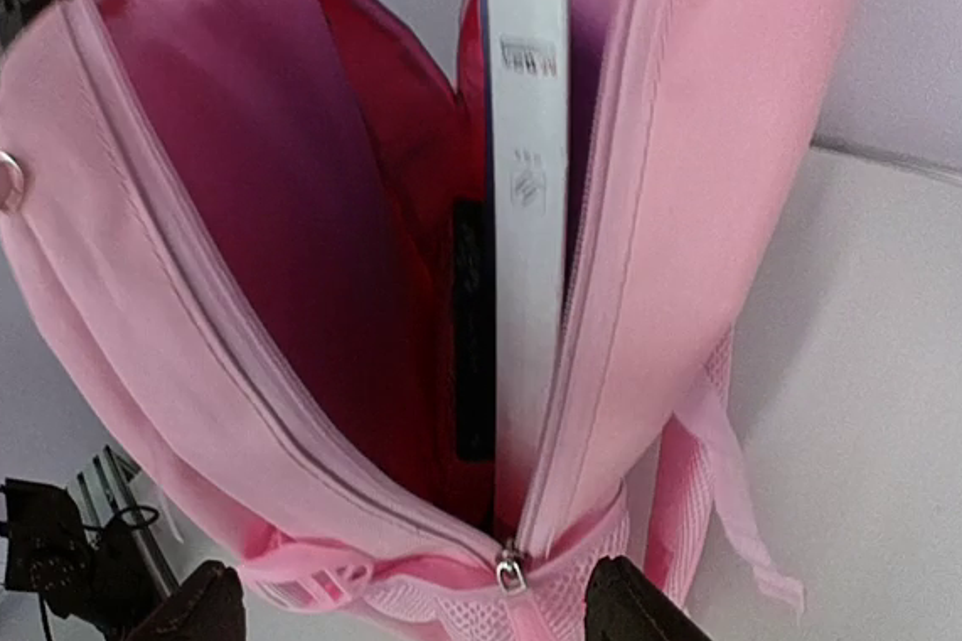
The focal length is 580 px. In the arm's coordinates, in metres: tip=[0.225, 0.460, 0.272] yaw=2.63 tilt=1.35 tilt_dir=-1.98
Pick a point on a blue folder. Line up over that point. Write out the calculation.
Blue folder: at (526, 194)
Going straight down, the gripper lands: below the image
Offset right in the image ≈ 0.033 m
Offset up in the image ≈ 0.084 m
Image right, in the arm's axes = (cos(yaw), sin(yaw)) = (cos(2.63), sin(2.63)) = (-0.872, 0.490)
Image up, in the arm's axes = (-sin(yaw), cos(yaw)) = (-0.490, -0.872)
Move = offset right * image right + offset up * image up = 0.033 * (-0.872, 0.490) + 0.084 * (-0.490, -0.872) = (-0.070, -0.057) m
Goal = tip + move = (0.225, 0.460) + (-0.070, -0.057) = (0.155, 0.403) m
Distance to move = sqrt((-0.070)^2 + (-0.057)^2) = 0.090 m
Lined up before moving (within 0.02 m)? 0.090 >= 0.02, so no
